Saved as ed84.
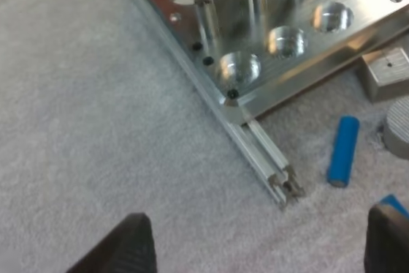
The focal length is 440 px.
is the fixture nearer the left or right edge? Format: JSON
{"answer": "right"}

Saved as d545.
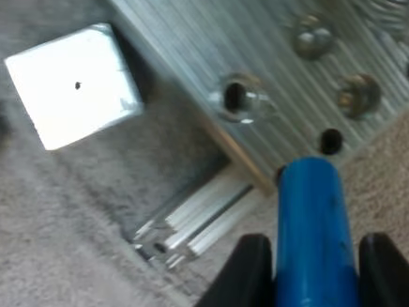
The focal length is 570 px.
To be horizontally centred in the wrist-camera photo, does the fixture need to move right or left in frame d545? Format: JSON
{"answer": "left"}

